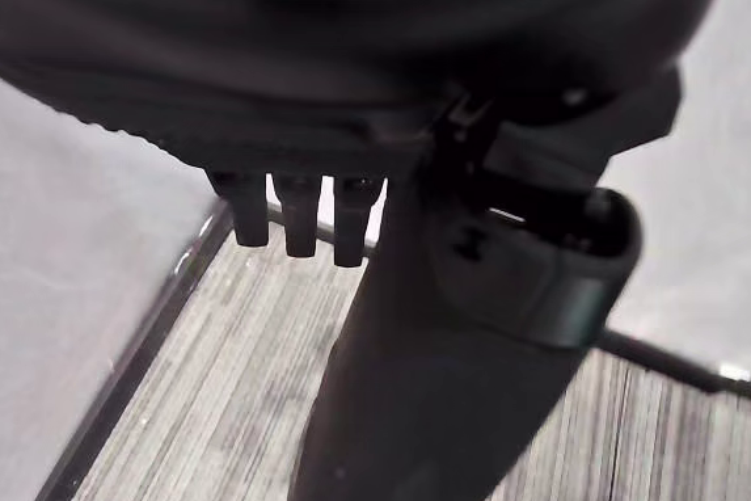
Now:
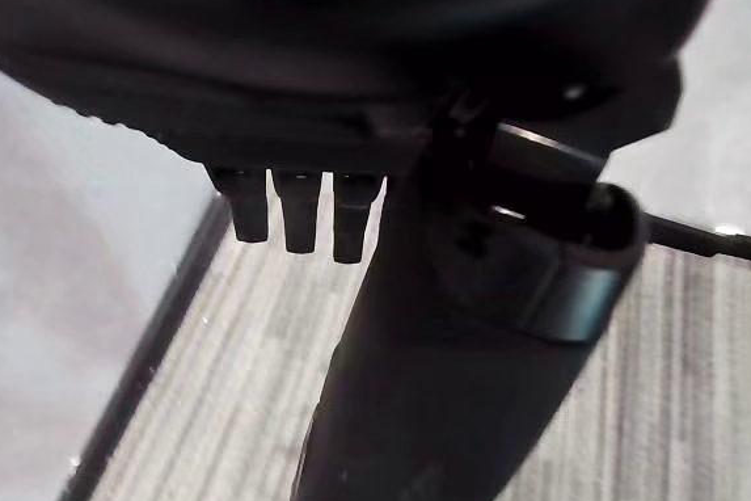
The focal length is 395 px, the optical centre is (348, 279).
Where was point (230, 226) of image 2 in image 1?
moved
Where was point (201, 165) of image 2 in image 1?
moved
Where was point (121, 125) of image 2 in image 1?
on the gripper
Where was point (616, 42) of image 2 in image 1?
on the gripper
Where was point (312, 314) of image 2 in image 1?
moved
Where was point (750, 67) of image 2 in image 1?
out of view
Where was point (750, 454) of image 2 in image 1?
out of view
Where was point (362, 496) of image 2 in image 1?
on the gripper
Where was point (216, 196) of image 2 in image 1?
moved
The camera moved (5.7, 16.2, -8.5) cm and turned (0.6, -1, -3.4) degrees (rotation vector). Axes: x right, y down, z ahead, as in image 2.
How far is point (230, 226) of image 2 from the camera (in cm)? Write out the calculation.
Same point in image 1: it moved, so can't triangulate
Depth by eye ≈ 5.8 cm
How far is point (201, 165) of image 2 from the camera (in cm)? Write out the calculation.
Same point in image 1: it moved, so can't triangulate
Depth by eye ≈ 5.7 cm
